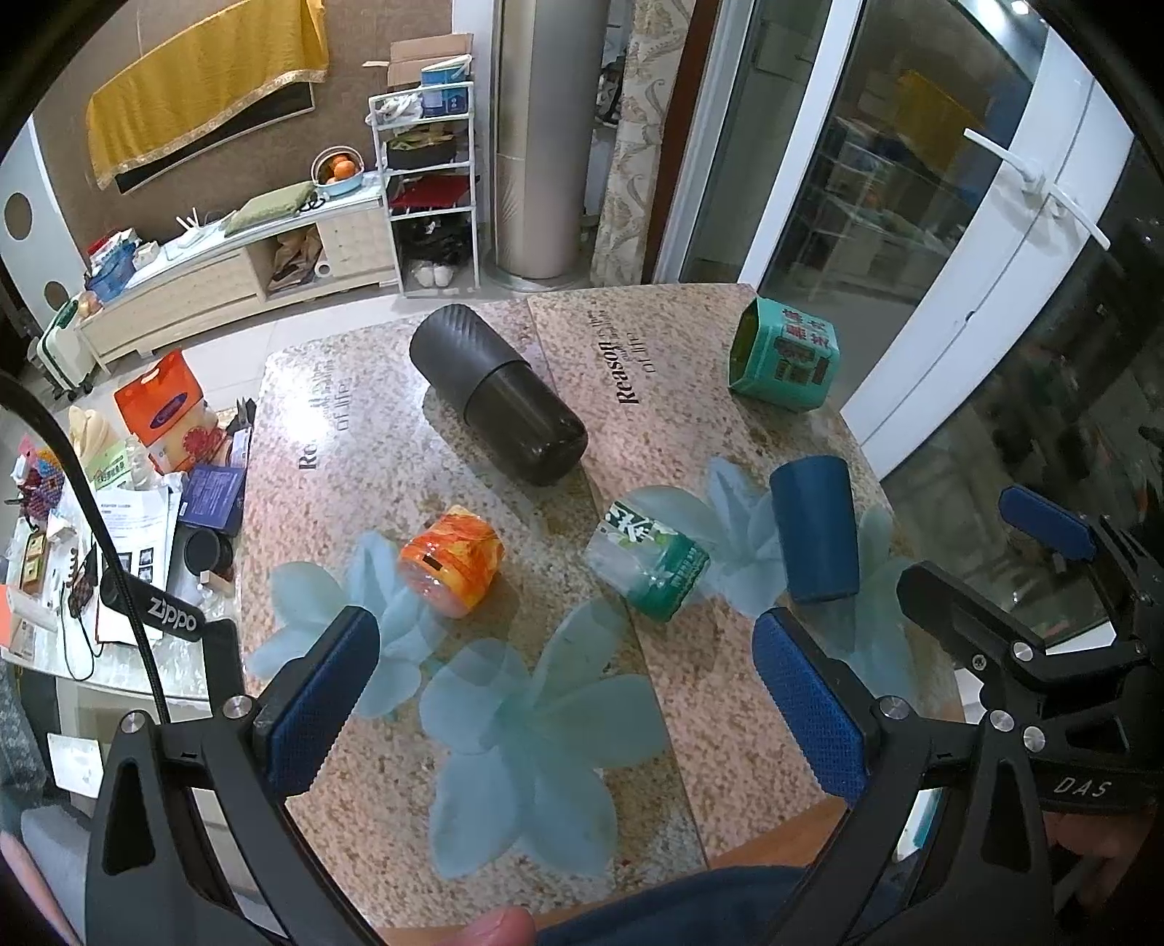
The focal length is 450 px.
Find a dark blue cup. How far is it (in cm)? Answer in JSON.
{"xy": [810, 490], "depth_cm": 33.1}
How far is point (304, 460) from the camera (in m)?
0.37
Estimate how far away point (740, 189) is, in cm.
133.1
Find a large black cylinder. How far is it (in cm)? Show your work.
Location: (474, 369)
Edges: (467, 423), (528, 365)
Size in the image = sqrt((528 - 467)^2 + (423 - 365)^2) = 84 px
Real size: about 6.8 cm
Depth = focal length * real size / size in the image = 450 * 6.8 / 84 = 36.4 cm
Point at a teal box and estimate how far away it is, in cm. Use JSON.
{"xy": [786, 356], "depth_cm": 37.7}
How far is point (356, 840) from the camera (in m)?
0.22
